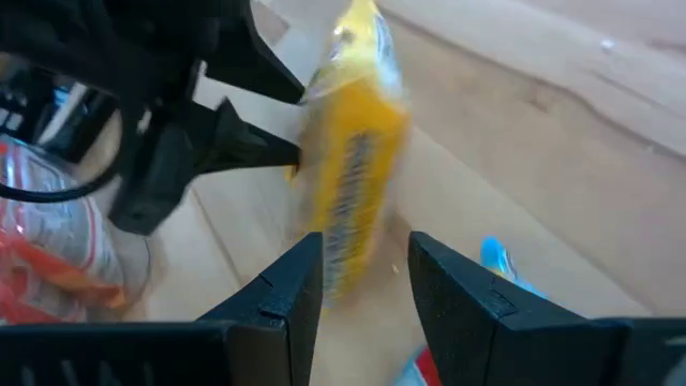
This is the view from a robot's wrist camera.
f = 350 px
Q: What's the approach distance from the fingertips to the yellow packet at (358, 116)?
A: 0.063 metres
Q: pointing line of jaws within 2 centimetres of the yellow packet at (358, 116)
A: No
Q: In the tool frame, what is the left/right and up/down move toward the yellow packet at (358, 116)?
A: Left by 0.002 metres and up by 0.032 metres
